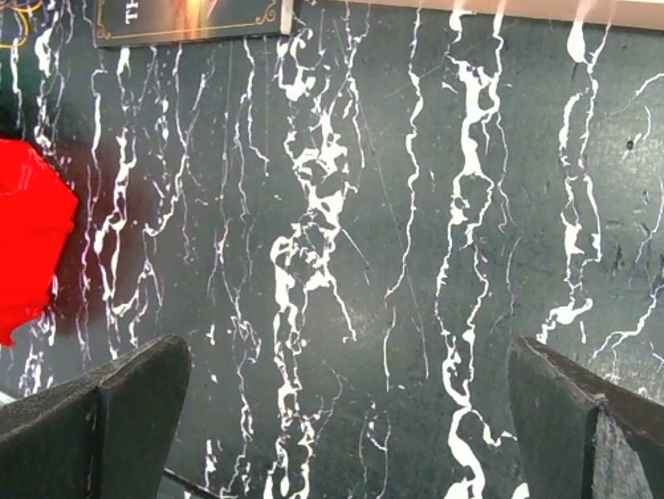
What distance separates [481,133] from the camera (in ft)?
1.037

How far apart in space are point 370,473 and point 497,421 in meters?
0.100

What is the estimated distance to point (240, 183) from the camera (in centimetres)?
42.7

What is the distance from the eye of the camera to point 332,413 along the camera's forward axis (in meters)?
0.386

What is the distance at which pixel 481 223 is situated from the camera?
318mm

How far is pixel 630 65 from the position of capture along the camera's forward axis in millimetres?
270

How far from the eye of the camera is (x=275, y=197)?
40.8 cm

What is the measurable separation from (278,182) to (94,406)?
1.028 feet

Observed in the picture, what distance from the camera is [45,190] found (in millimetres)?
531

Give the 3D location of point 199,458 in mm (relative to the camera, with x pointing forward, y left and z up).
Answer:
(470, 108, -171)

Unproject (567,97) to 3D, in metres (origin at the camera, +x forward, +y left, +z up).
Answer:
(0.288, -0.120, 0.077)

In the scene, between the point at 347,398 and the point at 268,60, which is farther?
the point at 268,60

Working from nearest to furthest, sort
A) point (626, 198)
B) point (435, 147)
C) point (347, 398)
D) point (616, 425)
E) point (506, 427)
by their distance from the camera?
1. point (616, 425)
2. point (626, 198)
3. point (506, 427)
4. point (435, 147)
5. point (347, 398)

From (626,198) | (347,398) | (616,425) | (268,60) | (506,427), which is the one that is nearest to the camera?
(616,425)

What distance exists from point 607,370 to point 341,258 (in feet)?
0.571

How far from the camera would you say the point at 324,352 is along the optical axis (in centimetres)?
38.8

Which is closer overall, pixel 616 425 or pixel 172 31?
pixel 616 425

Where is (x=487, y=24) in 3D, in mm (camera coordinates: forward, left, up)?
(312, -84, 122)

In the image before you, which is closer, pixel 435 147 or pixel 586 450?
pixel 586 450

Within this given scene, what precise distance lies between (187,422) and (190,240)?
0.150m

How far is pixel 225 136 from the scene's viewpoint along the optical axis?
17.05 inches

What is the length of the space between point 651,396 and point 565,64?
0.172 metres

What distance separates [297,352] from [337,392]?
1.62 inches
